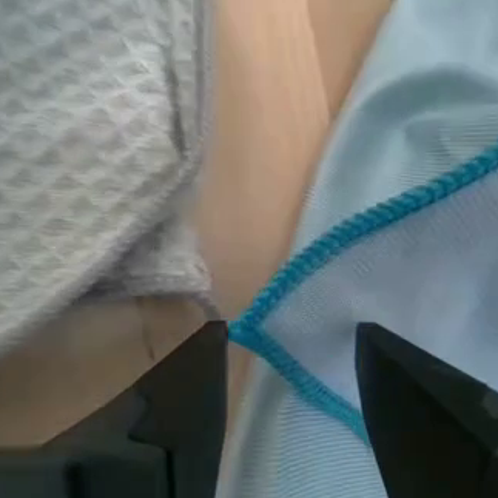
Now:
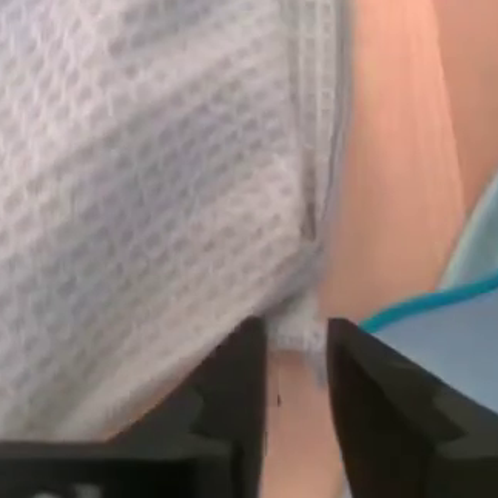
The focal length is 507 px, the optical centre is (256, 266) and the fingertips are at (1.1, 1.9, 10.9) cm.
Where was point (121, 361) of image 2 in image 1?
out of view
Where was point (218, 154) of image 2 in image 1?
[51, 29]
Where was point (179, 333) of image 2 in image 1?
[13, 283]
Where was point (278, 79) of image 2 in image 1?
out of view
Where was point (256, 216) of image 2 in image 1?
[110, 120]
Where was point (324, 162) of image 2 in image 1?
[188, 61]
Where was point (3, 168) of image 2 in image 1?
out of view
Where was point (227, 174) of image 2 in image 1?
[65, 61]
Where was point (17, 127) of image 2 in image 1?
out of view
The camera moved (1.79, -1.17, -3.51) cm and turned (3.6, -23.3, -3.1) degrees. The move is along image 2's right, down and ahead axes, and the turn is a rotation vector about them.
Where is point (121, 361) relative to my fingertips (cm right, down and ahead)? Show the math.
In image 1: out of view, so can't triangulate
Estimated depth ≈ 15.5 cm
Right of the camera = (x - centre x) × depth / focal length = (121 - 256) × 15.5 / 507 = -4.1 cm
Down from the camera = (y - centre y) × depth / focal length = (361 - 266) × 15.5 / 507 = 2.9 cm
Offset = (right, down, depth) - fingertips = (-4.1, 2.9, 15.5) - (1.1, 1.9, 10.9) = (-5.2, 1.0, 4.6) cm
If I closed now, would that point be between the fingertips? no
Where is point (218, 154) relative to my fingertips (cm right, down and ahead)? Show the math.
In image 1: (51, 29)
Lens distortion: small
Corrected for the turn = (51, 29) rotated by (-3.6, 23.3, 3.1) degrees = (280, 77)
Parallax in y = 77 - 154 = -77 px
Pixels from centre = 77 - 266 = -189 px
Depth = (focal length × move down - pixels from centre × move ahead) / parallax = (507 × (-1.17) - (-189) × (-3.51)) / (-77) = (-593.19 - 663.39) / (-77) = -1256.58 / (-77) = 16.3 cm
Right of the camera = (x - centre x) × depth / focal length = (218 - 256) × 16.3 / 507 = -1.2 cm
Down from the camera = (y - centre y) × depth / focal length = (154 - 266) × 16.3 / 507 = -3.6 cm
Offset = (right, down, depth) - fingertips = (-1.2, -3.6, 16.3) - (1.1, 1.9, 10.9) = (-2.3, -5.5, 5.4) cm
If I closed now, would that point be between the fingertips? no
